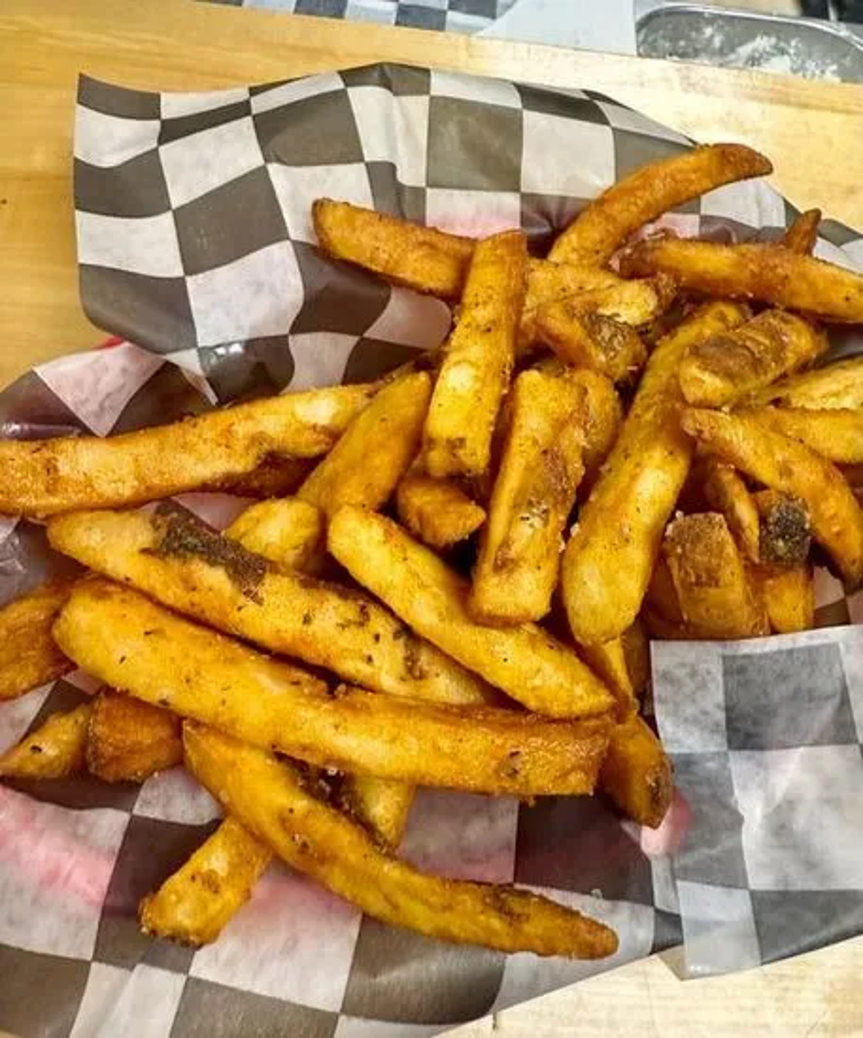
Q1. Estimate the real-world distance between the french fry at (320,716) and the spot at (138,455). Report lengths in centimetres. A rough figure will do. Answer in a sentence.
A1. The 3D distance between the french fry at (320,716) and the spot at (138,455) comes to 8cm.

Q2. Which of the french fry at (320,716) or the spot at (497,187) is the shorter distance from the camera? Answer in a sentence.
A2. For the french fry at (320,716) versus the spot at (497,187), closer to the camera is the french fry at (320,716).

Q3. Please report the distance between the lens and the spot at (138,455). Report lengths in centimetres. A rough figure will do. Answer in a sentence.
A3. The depth of the spot at (138,455) is 40cm.

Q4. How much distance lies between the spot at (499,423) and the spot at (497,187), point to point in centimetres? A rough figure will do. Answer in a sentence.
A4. The actual distance between the spot at (499,423) and the spot at (497,187) is close to 10cm.

